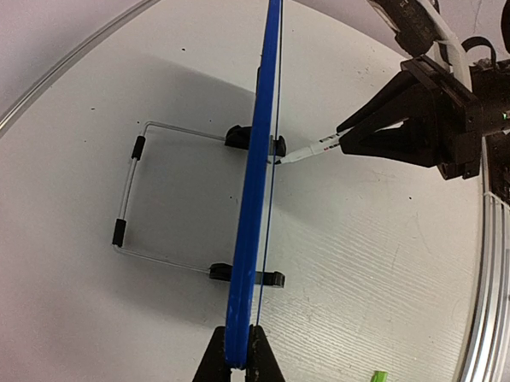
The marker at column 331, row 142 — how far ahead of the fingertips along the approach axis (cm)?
Approx. 15.8 cm

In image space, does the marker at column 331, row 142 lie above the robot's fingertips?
Yes

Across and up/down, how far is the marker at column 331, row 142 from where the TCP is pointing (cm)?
Right 7.2 cm / up 2.3 cm

